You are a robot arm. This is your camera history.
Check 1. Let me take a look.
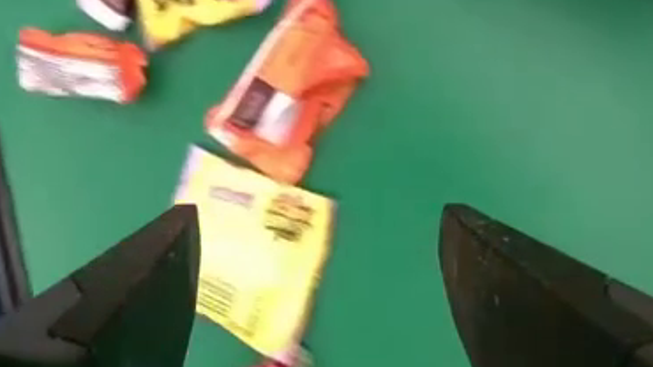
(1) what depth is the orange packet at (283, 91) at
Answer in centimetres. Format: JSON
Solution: {"value_cm": 25.0}
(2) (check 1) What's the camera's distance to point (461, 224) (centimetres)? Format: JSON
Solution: {"value_cm": 10.2}
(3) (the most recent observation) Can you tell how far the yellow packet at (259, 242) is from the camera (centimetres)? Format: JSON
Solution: {"value_cm": 26.6}
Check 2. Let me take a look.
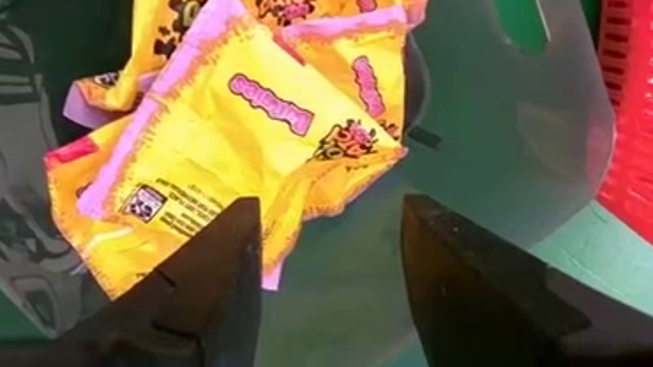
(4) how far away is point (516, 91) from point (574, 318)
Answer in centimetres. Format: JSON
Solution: {"value_cm": 13.4}
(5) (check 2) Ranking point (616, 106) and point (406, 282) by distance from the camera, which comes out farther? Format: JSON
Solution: {"value": "point (616, 106)"}
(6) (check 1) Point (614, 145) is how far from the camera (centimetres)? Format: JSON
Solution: {"value_cm": 24.5}
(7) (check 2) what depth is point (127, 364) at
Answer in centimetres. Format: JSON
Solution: {"value_cm": 3.8}
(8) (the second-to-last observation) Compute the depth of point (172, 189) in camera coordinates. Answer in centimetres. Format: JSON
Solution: {"value_cm": 28.1}
